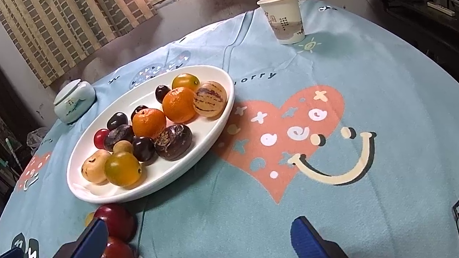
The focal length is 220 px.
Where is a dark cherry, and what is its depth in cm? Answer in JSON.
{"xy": [144, 149], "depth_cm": 23.6}
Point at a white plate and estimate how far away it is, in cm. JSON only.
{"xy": [200, 128], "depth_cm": 25.6}
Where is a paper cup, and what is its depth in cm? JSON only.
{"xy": [280, 8], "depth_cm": 27.6}
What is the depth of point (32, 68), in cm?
101.8
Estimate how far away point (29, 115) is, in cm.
134.5
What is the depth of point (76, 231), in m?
0.237
